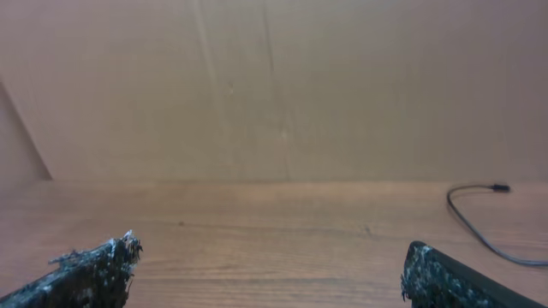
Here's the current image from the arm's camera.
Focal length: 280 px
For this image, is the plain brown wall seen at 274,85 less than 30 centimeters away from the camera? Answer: No.
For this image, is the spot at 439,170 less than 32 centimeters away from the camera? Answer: No.
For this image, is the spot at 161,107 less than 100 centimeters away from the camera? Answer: Yes.
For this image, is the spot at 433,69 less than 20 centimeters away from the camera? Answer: No.
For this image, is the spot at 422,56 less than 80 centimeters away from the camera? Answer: Yes.
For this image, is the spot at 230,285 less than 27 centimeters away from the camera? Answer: No.
